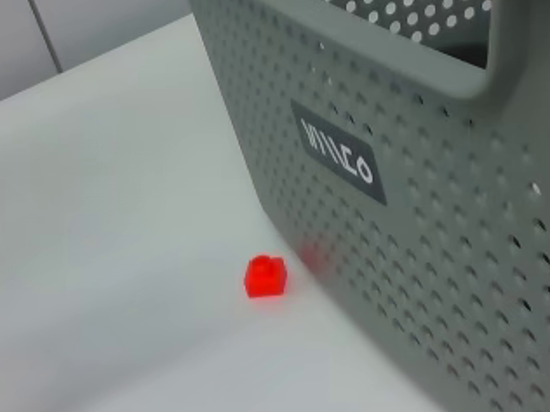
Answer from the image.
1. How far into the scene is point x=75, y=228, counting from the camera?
~53.9 cm
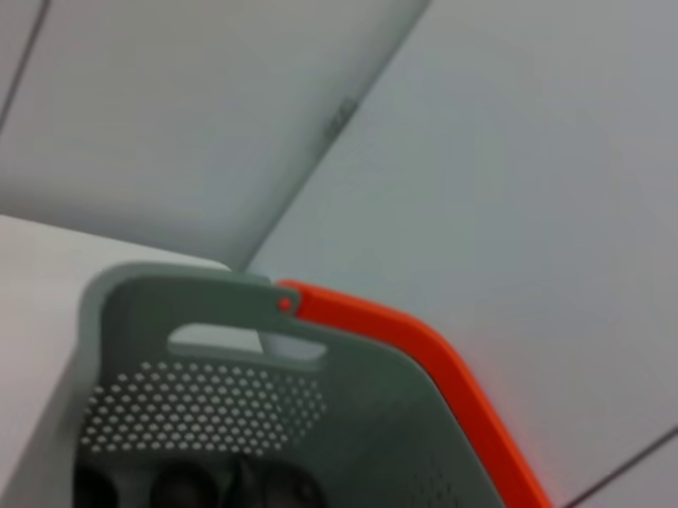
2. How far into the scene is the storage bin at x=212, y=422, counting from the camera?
~42.8 cm
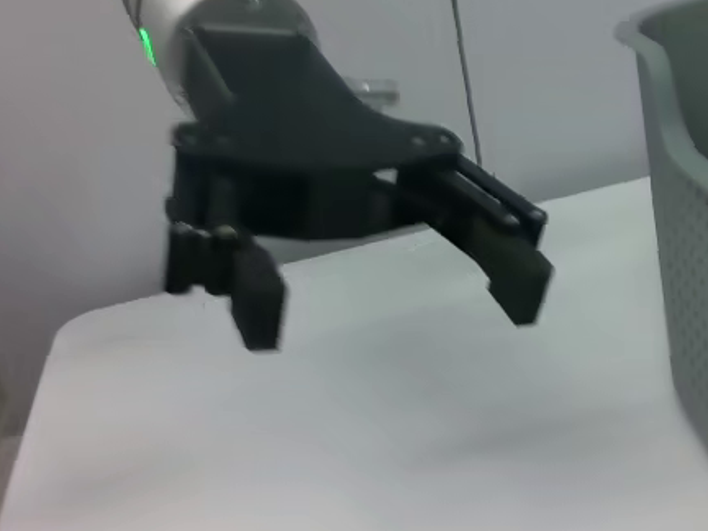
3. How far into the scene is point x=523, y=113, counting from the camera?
~72.8 cm
